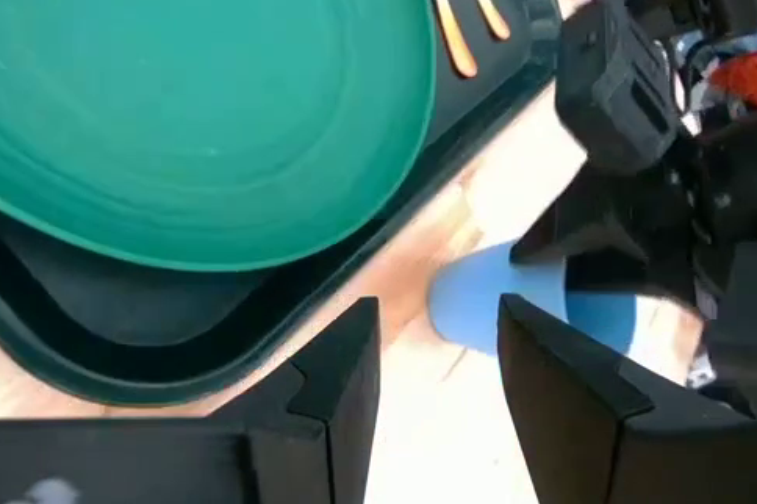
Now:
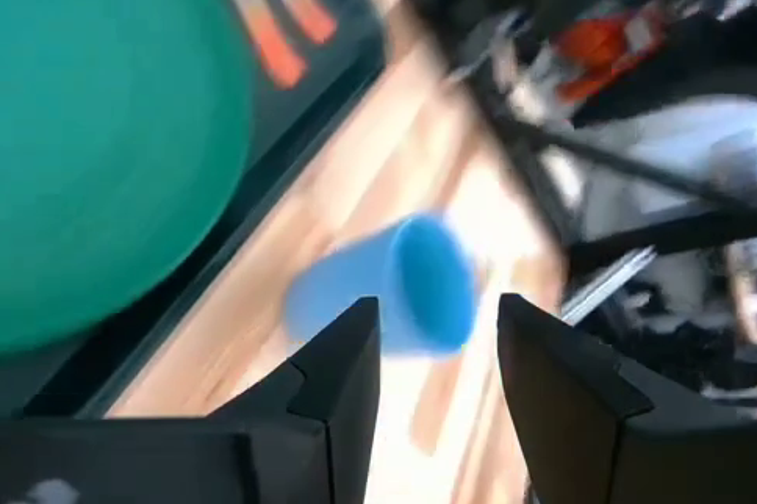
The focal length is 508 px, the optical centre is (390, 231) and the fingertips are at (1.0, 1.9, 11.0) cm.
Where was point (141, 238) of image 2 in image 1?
[320, 202]
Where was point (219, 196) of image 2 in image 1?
[394, 176]
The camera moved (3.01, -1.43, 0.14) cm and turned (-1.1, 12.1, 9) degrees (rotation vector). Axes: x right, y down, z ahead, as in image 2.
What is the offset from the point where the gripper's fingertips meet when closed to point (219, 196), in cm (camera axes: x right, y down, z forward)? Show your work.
Match in image 1: (394, 176)
Lens distortion: small
With the camera's turn undone = (394, 176) rotated by (1.1, -12.1, -9) degrees = (276, 173)
Parallax in x = 276 - 219 = 57 px
Pixels from centre = 276 - 390 = -114 px
Depth = (focal length × move right - pixels from centre × move ahead) / parallax = (508 × 3.01 - (-114) × 0.14) / 57 = (1529.08 - (-15.96)) / 57 = 1545.04 / 57 = 27.1 cm
Right of the camera = (x - centre x) × depth / focal length = (219 - 390) × 27.1 / 508 = -9.1 cm
Down from the camera = (y - centre y) × depth / focal length = (196 - 231) × 27.1 / 508 = -1.9 cm
From the fingertips = (right, down, depth) - fingertips = (-9.1, -1.9, 27.1) - (1.0, 1.9, 11.0) = (-10.1, -3.8, 16.1) cm
Is that point where the fingertips would close? no
